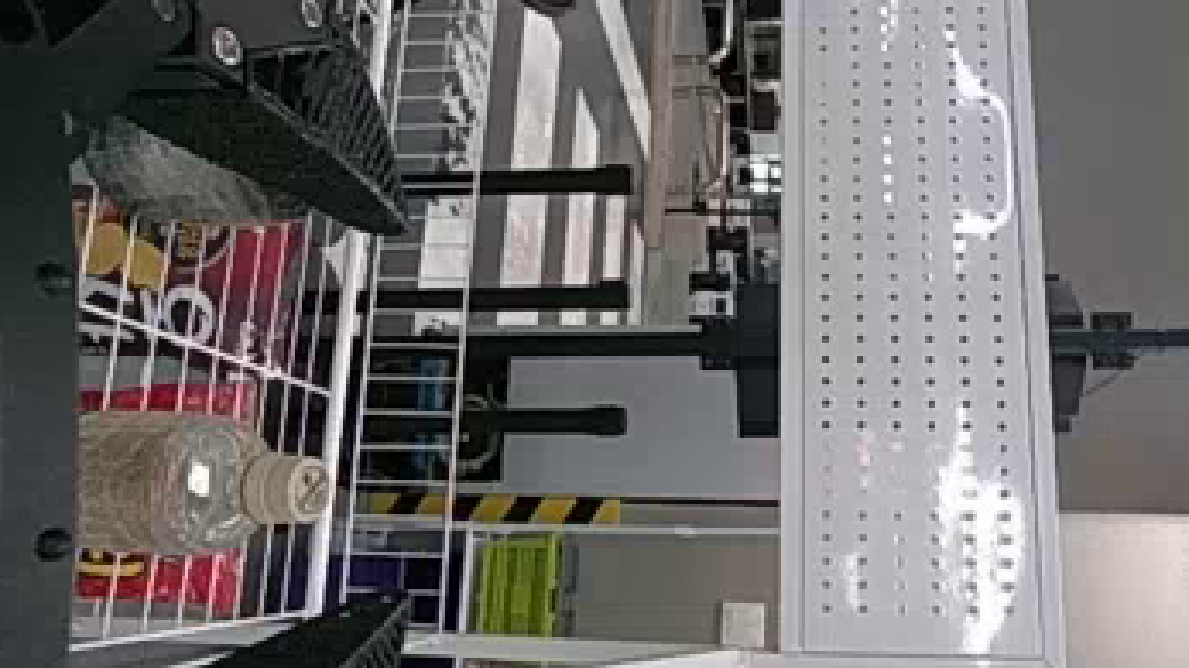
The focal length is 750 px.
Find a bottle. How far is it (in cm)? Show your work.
Pixel: (186, 481)
Opposite edges: (205, 416), (205, 549)
Span in the image = 549 − 416 = 133 px
Real span ≈ 5.8 cm
Distance from the camera = focal length × real span ÷ span in the image = 750 × 5.8 ÷ 133 = 32.7 cm
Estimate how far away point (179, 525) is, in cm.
31.2
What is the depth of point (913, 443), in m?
0.53
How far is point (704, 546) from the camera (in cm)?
214.4
